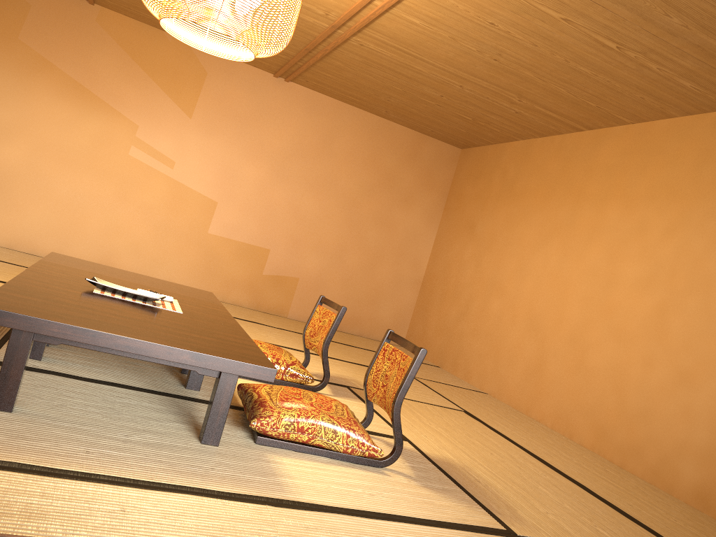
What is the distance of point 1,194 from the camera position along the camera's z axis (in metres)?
5.90

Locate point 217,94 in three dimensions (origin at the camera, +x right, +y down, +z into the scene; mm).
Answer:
(-1461, -1947, 6459)

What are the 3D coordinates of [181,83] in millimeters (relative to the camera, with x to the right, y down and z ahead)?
(-1802, -2014, 6326)

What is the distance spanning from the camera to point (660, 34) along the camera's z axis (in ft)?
11.2

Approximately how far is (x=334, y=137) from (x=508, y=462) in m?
4.52

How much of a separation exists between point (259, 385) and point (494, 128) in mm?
4286

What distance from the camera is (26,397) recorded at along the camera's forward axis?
227 centimetres

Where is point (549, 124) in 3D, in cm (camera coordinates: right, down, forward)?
(172, -140, 557)

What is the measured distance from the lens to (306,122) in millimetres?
6814

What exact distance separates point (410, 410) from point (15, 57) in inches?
194

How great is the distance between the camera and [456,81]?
5156mm

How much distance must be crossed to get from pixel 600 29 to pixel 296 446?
2.87 m

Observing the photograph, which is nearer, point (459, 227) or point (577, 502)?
point (577, 502)

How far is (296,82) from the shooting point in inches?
262

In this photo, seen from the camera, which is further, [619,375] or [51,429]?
[619,375]

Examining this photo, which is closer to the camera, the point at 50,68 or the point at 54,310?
the point at 54,310

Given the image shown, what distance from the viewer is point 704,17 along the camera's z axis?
313cm

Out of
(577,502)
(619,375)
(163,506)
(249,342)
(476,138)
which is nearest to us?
(163,506)

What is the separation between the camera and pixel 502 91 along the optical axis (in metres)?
5.08

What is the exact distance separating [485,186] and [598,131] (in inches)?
64.3

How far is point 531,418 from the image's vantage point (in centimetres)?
508

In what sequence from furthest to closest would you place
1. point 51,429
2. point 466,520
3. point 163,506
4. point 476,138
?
1. point 476,138
2. point 466,520
3. point 51,429
4. point 163,506

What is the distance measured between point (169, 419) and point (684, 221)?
11.8 ft
